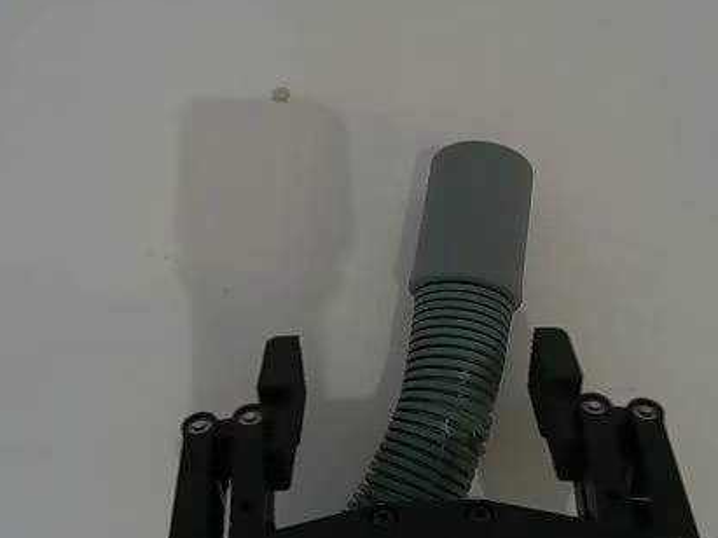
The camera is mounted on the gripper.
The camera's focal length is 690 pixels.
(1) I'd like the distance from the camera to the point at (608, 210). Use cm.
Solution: 19.7 centimeters
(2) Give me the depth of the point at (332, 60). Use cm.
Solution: 21.6 centimeters
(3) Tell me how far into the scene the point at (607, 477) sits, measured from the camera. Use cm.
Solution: 13.3 centimeters
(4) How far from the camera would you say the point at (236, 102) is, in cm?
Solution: 21.2 centimeters
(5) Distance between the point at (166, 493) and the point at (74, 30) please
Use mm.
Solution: 148 millimeters
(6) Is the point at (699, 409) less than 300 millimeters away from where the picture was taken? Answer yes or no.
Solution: yes
